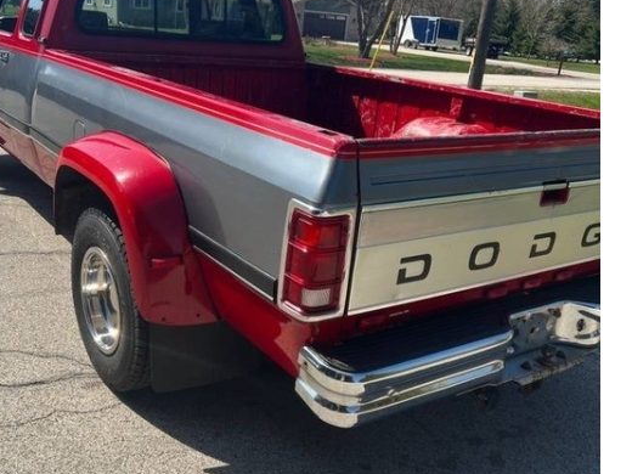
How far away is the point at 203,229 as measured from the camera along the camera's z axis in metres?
2.74

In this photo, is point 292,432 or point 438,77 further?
point 438,77

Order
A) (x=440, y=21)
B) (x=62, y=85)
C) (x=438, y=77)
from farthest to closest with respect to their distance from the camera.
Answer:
(x=440, y=21) > (x=438, y=77) > (x=62, y=85)

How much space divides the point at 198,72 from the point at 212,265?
8.51ft

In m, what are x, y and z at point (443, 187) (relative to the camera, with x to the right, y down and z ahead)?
(0.41, -0.16, 2.38)

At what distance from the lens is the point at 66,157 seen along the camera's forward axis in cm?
349

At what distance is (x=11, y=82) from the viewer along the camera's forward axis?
4933 millimetres

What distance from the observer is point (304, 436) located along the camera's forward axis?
3271 millimetres

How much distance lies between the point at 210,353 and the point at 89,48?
2487mm

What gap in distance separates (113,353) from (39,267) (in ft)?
5.94

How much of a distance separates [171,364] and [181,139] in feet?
3.19

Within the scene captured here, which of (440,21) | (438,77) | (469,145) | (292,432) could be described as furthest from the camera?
(440,21)

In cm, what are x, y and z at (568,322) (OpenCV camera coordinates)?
(101, 35, 294)

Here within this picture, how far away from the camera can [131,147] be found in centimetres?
315

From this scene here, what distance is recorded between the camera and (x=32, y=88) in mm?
4569

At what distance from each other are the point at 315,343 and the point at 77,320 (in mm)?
1905

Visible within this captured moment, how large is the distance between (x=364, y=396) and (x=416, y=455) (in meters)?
1.13

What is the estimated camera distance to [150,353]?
3.11m

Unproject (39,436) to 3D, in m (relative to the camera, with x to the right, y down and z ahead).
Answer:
(-1.20, 0.86, 3.01)

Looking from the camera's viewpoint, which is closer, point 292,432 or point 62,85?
point 292,432

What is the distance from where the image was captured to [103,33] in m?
4.67

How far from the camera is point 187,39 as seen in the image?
5.03 metres

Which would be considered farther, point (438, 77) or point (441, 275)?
point (438, 77)
